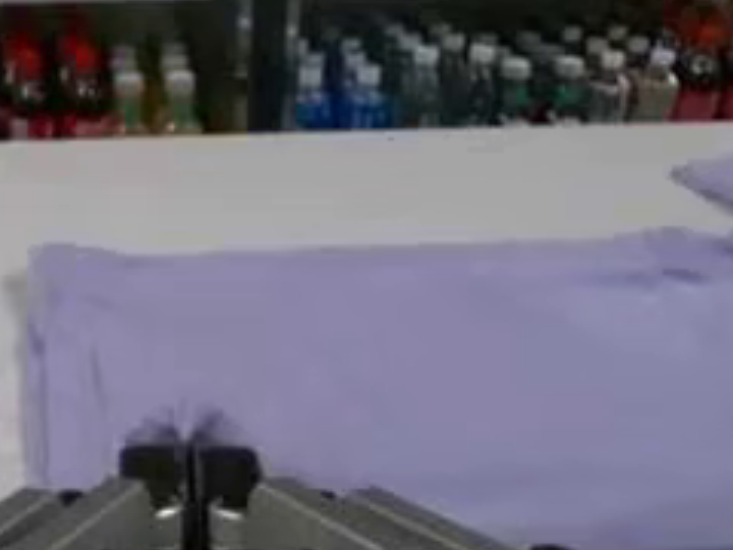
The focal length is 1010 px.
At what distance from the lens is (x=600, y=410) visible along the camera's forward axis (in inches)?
15.23

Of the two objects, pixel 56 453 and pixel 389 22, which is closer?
pixel 56 453

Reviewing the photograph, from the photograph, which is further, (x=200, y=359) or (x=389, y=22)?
(x=389, y=22)

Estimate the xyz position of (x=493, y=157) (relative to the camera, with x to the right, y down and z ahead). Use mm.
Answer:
(67, -66, 587)

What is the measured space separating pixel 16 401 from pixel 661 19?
1530 mm

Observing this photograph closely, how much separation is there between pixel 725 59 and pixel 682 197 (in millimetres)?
1138

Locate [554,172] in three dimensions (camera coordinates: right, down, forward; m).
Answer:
(0.096, -0.055, 0.572)

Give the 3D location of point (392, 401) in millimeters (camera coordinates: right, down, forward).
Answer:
(7, 45, 376)

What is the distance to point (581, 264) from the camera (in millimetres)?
477

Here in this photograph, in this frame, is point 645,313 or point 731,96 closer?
point 645,313

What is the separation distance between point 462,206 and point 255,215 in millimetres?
105

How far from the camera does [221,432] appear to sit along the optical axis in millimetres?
344

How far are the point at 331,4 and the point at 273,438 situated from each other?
1.357 m

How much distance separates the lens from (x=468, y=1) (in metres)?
1.691

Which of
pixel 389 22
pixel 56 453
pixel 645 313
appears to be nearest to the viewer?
pixel 56 453

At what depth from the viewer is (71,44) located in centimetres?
133.6

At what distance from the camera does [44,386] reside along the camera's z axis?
1.157ft

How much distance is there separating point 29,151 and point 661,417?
33.9 cm

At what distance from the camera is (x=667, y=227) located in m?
0.524

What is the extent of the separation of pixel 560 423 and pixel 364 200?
183 millimetres

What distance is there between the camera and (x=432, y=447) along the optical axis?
35.6 centimetres

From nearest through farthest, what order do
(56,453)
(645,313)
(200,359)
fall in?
(56,453) → (200,359) → (645,313)

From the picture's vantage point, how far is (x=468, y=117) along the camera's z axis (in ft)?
5.027
